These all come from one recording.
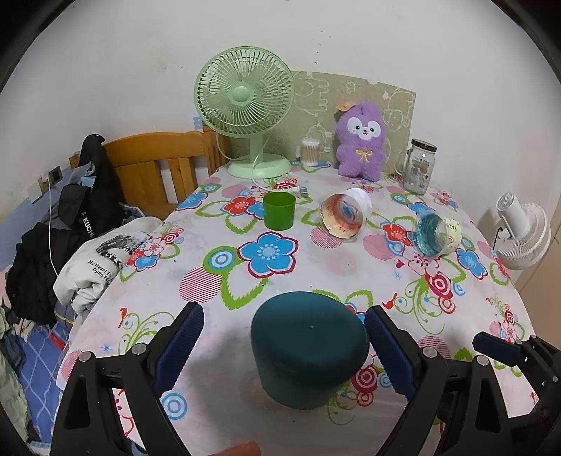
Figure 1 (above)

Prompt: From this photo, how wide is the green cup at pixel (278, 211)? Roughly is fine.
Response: ~48 mm

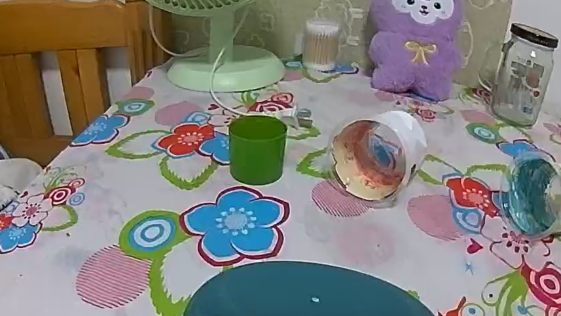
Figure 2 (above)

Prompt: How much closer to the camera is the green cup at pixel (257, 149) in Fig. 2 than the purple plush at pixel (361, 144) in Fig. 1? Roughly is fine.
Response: 131 mm

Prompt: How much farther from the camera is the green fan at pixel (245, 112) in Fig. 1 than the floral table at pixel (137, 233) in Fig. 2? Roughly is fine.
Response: 69 mm

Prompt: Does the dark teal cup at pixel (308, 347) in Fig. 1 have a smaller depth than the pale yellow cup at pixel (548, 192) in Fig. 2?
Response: yes

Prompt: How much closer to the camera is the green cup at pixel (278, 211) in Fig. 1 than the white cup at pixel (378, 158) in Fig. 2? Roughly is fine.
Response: 85 mm

